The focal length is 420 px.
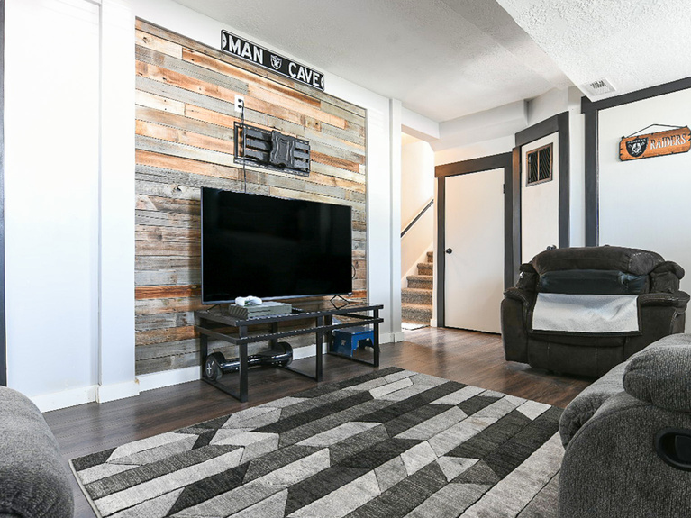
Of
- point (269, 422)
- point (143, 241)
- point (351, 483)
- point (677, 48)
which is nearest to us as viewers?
point (351, 483)

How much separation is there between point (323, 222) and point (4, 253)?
7.20 feet

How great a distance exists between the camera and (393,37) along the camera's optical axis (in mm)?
3333

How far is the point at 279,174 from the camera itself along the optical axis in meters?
3.53

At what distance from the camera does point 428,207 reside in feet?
23.6

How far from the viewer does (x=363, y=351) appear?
4.10m

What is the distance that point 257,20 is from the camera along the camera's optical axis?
9.92 ft

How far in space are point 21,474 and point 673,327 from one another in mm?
3602

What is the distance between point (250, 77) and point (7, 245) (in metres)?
2.08

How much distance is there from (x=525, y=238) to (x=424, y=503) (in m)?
4.09

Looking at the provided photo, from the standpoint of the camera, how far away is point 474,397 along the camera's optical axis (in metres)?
2.70

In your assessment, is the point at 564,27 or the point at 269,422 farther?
the point at 564,27

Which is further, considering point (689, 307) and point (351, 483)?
point (689, 307)

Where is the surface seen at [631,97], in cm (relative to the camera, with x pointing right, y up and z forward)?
(260, 149, 404)

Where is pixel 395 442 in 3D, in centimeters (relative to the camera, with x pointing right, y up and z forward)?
(22, -84, 200)

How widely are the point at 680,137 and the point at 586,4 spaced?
200 cm

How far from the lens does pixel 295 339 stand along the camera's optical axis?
12.5ft

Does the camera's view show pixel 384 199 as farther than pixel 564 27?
Yes

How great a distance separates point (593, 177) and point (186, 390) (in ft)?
13.6

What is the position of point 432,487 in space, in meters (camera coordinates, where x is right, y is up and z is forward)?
(0.31, -0.84, 1.63)

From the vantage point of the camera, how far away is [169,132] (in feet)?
9.16

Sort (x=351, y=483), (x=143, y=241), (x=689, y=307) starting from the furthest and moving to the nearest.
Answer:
1. (x=689, y=307)
2. (x=143, y=241)
3. (x=351, y=483)

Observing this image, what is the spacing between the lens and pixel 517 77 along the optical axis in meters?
4.26
